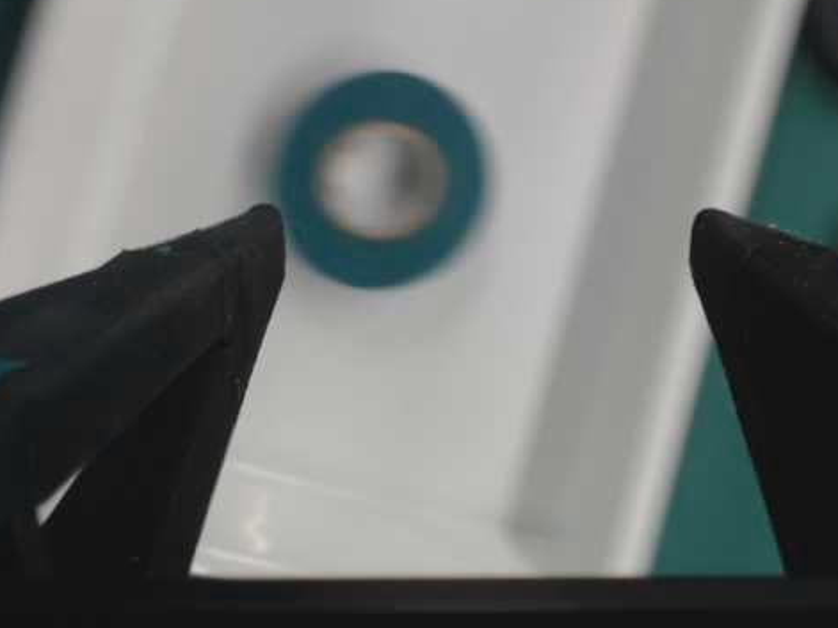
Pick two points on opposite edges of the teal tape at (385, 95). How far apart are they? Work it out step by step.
Actual size ≈ 6.8 cm
Opposite edges: (348, 79), (414, 278)
Size in the image = √((414 − 348)² + (278 − 79)²) = 210 px
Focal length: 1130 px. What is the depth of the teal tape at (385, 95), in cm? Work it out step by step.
Depth = focal length × actual size / size in the image = 1130 × 6.8 / 210 = 36.6 cm
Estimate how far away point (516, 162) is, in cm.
38.7
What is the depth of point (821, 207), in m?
0.383
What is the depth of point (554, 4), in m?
0.390
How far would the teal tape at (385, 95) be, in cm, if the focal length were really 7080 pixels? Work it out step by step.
Depth = focal length × actual size / size in the image = 7080 × 6.8 / 210 = 229.3 cm
